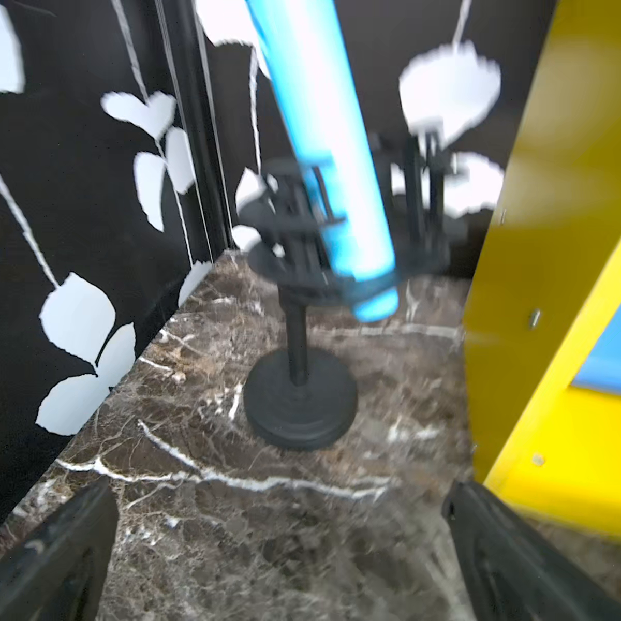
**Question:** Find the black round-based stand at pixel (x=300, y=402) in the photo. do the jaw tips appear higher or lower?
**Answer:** Lower

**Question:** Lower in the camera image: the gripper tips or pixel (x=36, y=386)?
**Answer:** The gripper tips

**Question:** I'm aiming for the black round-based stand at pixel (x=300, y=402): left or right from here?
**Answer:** Right

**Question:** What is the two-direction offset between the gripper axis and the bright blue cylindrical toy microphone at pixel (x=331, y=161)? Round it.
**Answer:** Right: 0.02 meters, up: 0.07 meters

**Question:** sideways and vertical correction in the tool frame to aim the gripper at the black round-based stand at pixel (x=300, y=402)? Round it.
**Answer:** Right: 0.02 meters, down: 0.13 meters

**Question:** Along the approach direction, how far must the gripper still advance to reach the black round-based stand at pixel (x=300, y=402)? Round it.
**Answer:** About 0.18 meters

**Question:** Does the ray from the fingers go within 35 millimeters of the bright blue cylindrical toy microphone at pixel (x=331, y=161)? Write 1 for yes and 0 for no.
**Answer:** 0

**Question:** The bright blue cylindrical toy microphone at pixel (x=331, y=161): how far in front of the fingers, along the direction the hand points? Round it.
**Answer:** About 0.10 meters

